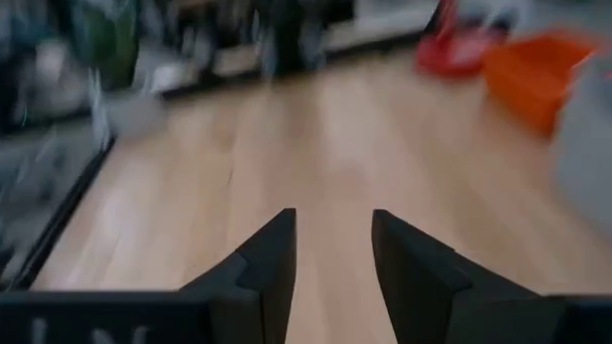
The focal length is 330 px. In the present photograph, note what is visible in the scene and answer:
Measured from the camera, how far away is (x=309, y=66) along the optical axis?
645 mm

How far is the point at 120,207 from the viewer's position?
43.6cm

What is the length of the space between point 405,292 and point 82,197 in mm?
522

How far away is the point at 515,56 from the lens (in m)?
0.47

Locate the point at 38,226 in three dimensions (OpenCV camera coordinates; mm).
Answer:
(-354, 73, 424)

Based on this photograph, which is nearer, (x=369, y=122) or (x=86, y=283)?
(x=86, y=283)

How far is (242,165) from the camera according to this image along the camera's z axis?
0.46 metres

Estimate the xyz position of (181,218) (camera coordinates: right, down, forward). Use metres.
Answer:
(-0.153, 0.057, 0.397)

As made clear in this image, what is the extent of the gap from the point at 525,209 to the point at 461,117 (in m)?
0.17

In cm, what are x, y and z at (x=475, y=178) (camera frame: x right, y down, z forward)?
(18.9, 0.7, 35.9)

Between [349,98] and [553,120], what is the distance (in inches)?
11.02

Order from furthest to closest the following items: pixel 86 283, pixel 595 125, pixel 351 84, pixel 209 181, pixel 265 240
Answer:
1. pixel 351 84
2. pixel 209 181
3. pixel 86 283
4. pixel 595 125
5. pixel 265 240

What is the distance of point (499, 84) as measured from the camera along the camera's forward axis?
0.45 metres

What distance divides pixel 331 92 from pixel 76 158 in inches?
17.60

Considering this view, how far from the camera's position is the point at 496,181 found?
0.35m

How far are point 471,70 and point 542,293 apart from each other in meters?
0.38

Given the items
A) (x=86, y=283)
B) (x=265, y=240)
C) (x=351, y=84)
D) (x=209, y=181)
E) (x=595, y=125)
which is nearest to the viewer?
(x=265, y=240)

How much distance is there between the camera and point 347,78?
0.59 metres

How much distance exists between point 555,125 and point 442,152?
0.13 metres

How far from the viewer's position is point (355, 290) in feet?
0.94

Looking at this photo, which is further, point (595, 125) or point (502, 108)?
point (502, 108)

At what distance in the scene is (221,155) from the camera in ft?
1.58

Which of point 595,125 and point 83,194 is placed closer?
point 595,125
